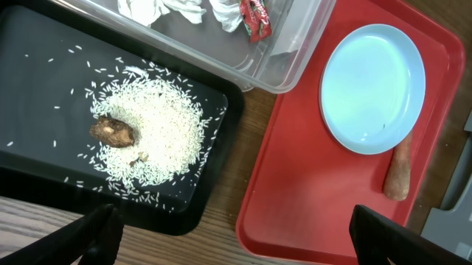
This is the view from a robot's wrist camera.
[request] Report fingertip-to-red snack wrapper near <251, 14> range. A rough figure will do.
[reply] From the end effector fingertips to the red snack wrapper near <251, 14> it is 0.23 meters.
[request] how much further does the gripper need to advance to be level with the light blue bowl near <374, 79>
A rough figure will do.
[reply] Looking down the gripper's axis, the fingertips are behind the light blue bowl near <374, 79> by 0.29 meters.
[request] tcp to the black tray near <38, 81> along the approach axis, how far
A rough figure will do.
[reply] The along-axis distance from the fingertips to the black tray near <38, 81> works out to 0.17 meters.
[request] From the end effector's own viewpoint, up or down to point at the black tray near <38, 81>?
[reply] In image space, the end effector points at the black tray near <38, 81> after moving up.
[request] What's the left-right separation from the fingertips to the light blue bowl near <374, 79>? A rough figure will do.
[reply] The off-center distance of the light blue bowl near <374, 79> from the gripper centerline is 0.21 meters right.
